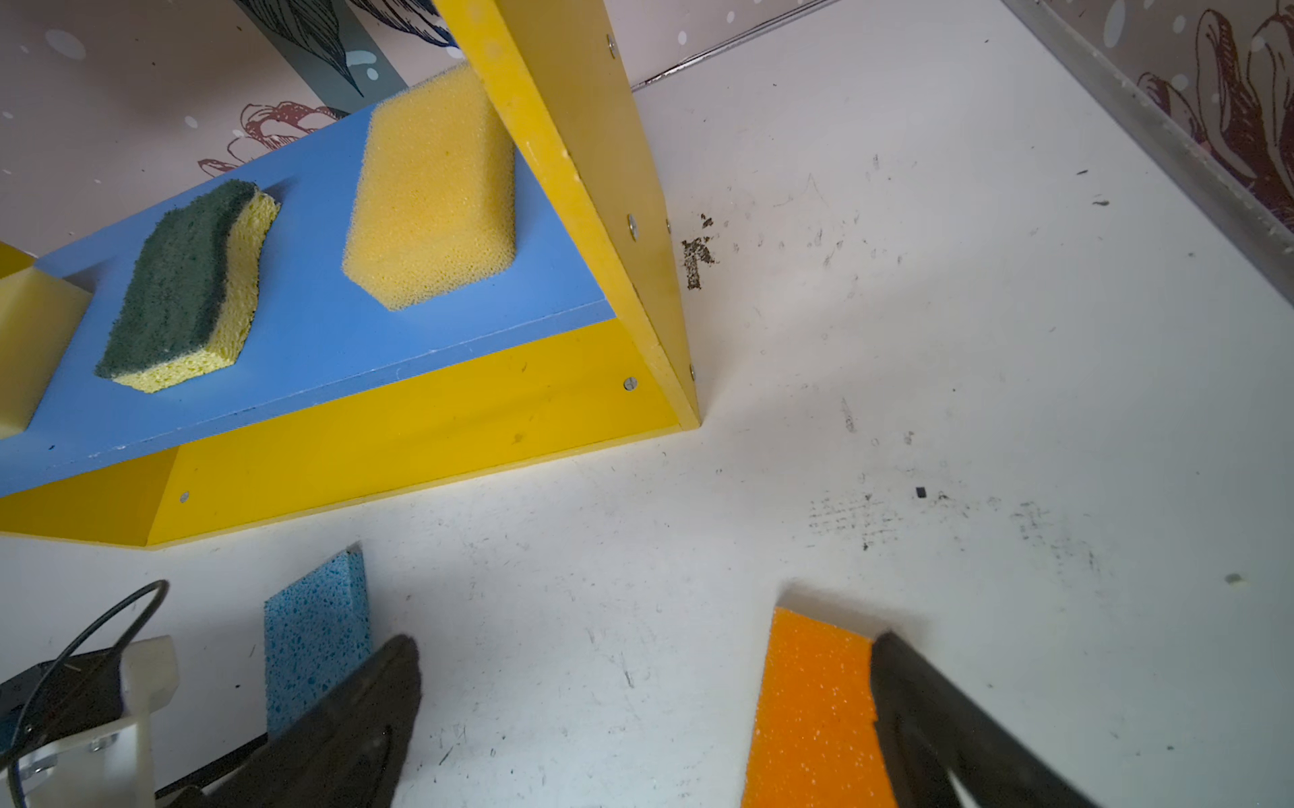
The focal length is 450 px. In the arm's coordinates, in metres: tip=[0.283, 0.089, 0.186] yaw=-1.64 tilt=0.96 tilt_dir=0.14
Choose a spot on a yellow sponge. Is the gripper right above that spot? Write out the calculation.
Yellow sponge: pixel (433, 228)
Where the gripper would land: (739, 649)
Error right in the image ≈ -0.091 m
Error up in the image ≈ 0.143 m
Image right, in the arm's axes = (cos(yaw), sin(yaw)) = (cos(-1.64), sin(-1.64)) = (-0.069, -0.998)
Image up, in the arm's axes = (-sin(yaw), cos(yaw)) = (0.998, -0.069)
Move = error right · image right + error up · image up = -0.091 · (-0.069, -0.998) + 0.143 · (0.998, -0.069) = (0.149, 0.081) m
New position = tip + move = (0.283, 0.089) + (0.149, 0.081) = (0.432, 0.170) m
Distance to move = √(0.149² + 0.081²) = 0.170 m
Lined up (within 0.02 m)? 0.170 ≥ 0.02, so no
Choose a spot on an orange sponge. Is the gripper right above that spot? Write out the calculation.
Orange sponge: pixel (815, 761)
Where the gripper would land: (739, 649)
Error right in the image ≈ 0.032 m
Error up in the image ≈ -0.042 m
Image right, in the arm's axes = (cos(yaw), sin(yaw)) = (cos(-1.64), sin(-1.64)) = (-0.069, -0.998)
Image up, in the arm's axes = (-sin(yaw), cos(yaw)) = (0.998, -0.069)
Move = error right · image right + error up · image up = 0.032 · (-0.069, -0.998) + (-0.042) · (0.998, -0.069) = (-0.044, -0.029) m
New position = tip + move = (0.283, 0.089) + (-0.044, -0.029) = (0.239, 0.060) m
Distance to move = √((-0.044)² + (-0.029)²) = 0.053 m
Lined up (within 0.02 m)? 0.053 ≥ 0.02, so no
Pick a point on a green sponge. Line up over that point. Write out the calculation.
Green sponge: pixel (182, 324)
Where the gripper would land: (739, 649)
Error right in the image ≈ -0.243 m
Error up in the image ≈ 0.133 m
Image right, in the arm's axes = (cos(yaw), sin(yaw)) = (cos(-1.64), sin(-1.64)) = (-0.069, -0.998)
Image up, in the arm's axes = (-sin(yaw), cos(yaw)) = (0.998, -0.069)
Move = error right · image right + error up · image up = -0.243 · (-0.069, -0.998) + 0.133 · (0.998, -0.069) = (0.150, 0.233) m
New position = tip + move = (0.283, 0.089) + (0.150, 0.233) = (0.433, 0.322) m
Distance to move = √(0.150² + 0.233²) = 0.277 m
Lined up before moving (within 0.02 m)? 0.277 ≥ 0.02, so no
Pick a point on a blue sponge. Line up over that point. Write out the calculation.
Blue sponge: pixel (317, 615)
Where the gripper would land: (739, 649)
Error right in the image ≈ -0.290 m
Error up in the image ≈ 0.017 m
Image right, in the arm's axes = (cos(yaw), sin(yaw)) = (cos(-1.64), sin(-1.64)) = (-0.069, -0.998)
Image up, in the arm's axes = (-sin(yaw), cos(yaw)) = (0.998, -0.069)
Move = error right · image right + error up · image up = -0.290 · (-0.069, -0.998) + 0.017 · (0.998, -0.069) = (0.037, 0.288) m
New position = tip + move = (0.283, 0.089) + (0.037, 0.288) = (0.320, 0.377) m
Distance to move = √(0.037² + 0.288²) = 0.290 m
Lined up before moving (within 0.02 m)? 0.290 ≥ 0.02, so no
